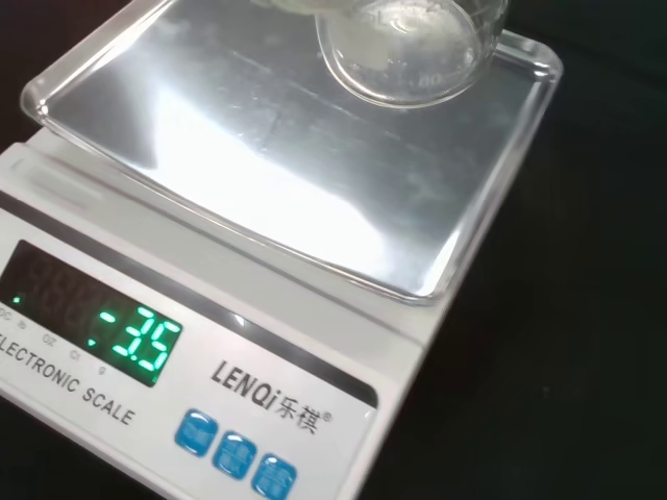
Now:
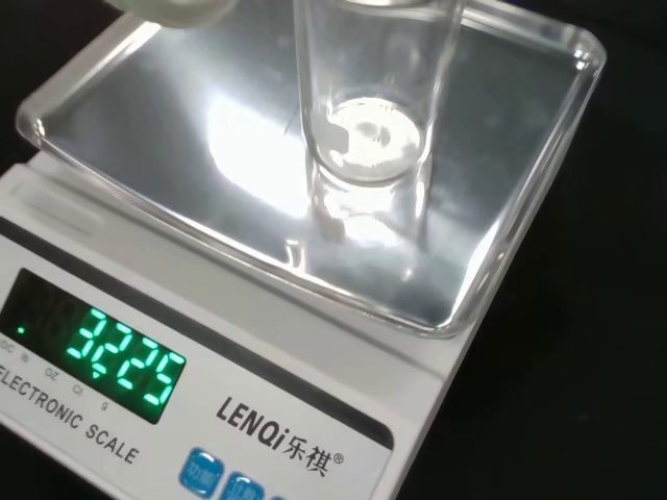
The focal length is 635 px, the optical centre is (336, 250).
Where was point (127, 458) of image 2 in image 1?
[123, 420]
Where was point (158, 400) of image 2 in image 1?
[153, 366]
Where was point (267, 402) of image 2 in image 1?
[260, 365]
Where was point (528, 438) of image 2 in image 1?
[490, 408]
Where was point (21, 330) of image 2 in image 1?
[17, 300]
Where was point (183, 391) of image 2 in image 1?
[179, 356]
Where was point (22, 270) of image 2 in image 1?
[21, 241]
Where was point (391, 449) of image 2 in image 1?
[376, 407]
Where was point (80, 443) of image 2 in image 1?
[77, 406]
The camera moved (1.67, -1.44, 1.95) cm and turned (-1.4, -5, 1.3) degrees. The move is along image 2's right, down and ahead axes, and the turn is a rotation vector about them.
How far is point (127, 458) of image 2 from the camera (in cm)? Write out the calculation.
Match in image 1: (123, 420)
Lens distortion: small
With the camera's turn undone = (123, 420) rotated by (1.4, 5, -1.3) degrees = (188, 404)
Shift in x = 188 - 127 = 61 px
Pixels from centre = 188 - 336 = -148 px
Depth = (focal length * move right - pixels from centre * move ahead) / shift = (635 * 1.67 - (-148) * 1.95) / 61 = (1060.45 - (-288.6)) / 61 = 1349.05 / 61 = 22.1 cm
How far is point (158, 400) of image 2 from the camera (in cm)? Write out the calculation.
Match in image 1: (153, 366)
Lens distortion: small
With the camera's turn undone = (153, 366) rotated by (1.4, 5, -1.3) degrees = (215, 351)
Shift in x = 215 - 158 = 57 px
Pixels from centre = 215 - 336 = -121 px
Depth = (focal length * move right - pixels from centre * move ahead) / shift = (635 * 1.67 - (-121) * 1.95) / 57 = (1060.45 - (-235.95)) / 57 = 1296.4 / 57 = 22.7 cm
